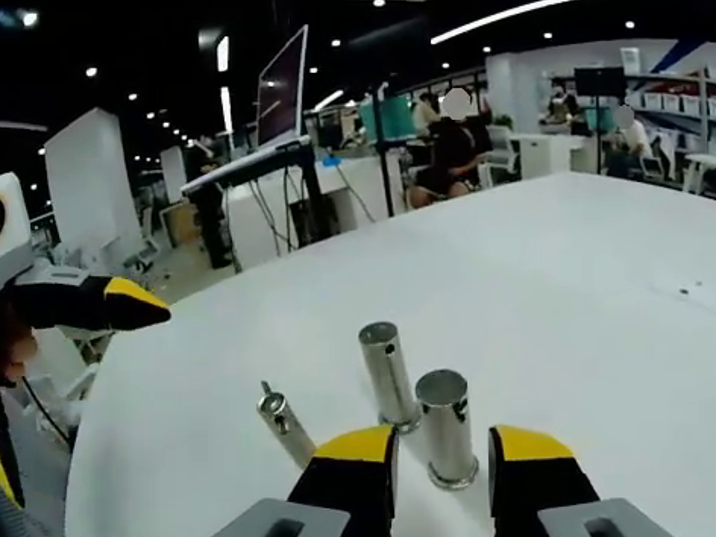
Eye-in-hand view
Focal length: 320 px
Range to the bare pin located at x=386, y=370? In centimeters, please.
14.8 cm.
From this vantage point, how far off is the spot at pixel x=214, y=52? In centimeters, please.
336.4 cm.
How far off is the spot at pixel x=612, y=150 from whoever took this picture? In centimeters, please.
289.1 cm.
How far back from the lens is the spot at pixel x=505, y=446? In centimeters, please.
7.6 cm.
